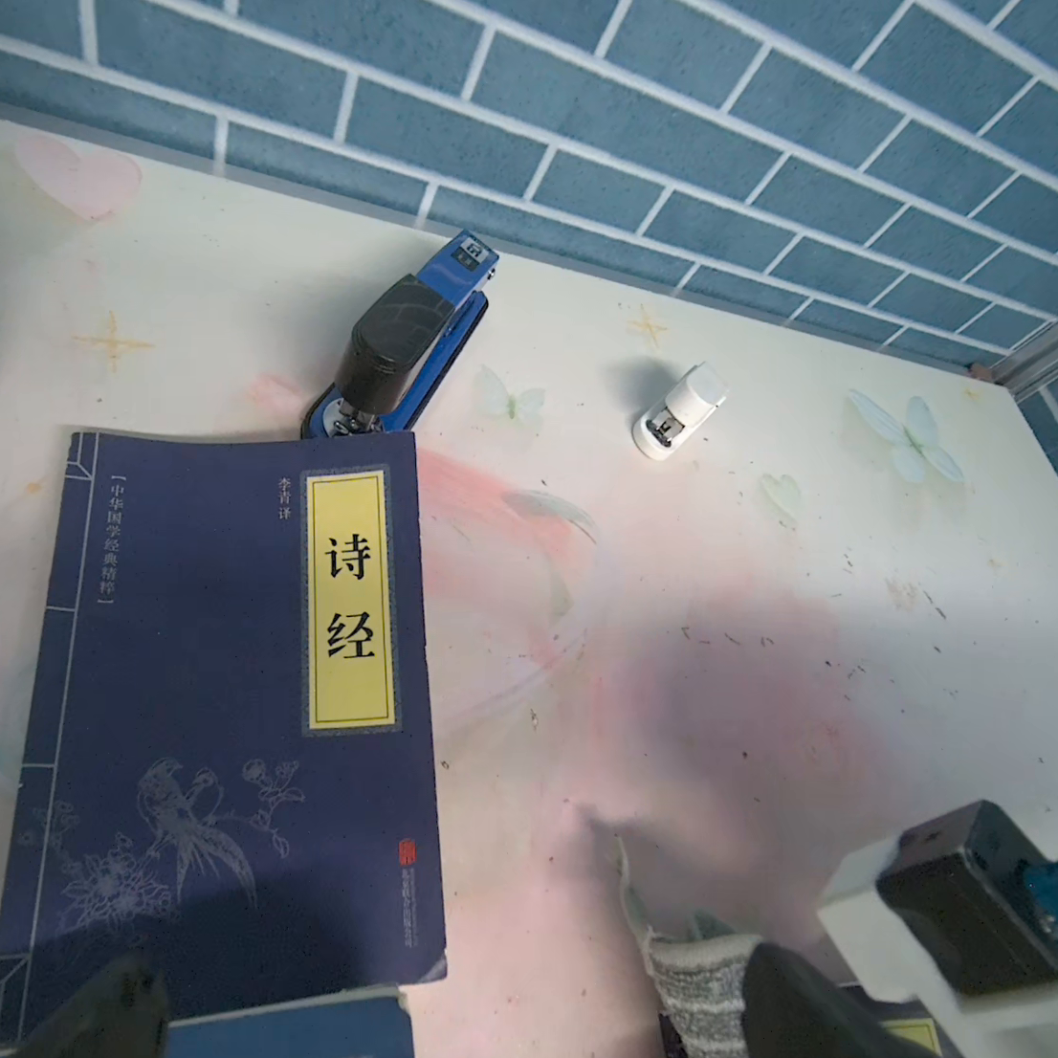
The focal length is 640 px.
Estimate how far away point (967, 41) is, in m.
0.362
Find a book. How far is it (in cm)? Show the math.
Location: (227, 831)
Endpoints: (27, 737), (430, 728)
Apparent size = √((430 − 27)² + (737 − 728)²) = 403 px
Real size ≈ 12.5 cm
Distance = focal length × real size / apparent size = 640 × 12.5 / 403 = 19.9 cm
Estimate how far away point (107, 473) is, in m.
0.235
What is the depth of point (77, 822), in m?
0.192
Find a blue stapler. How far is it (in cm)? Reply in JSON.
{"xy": [411, 333], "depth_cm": 25.6}
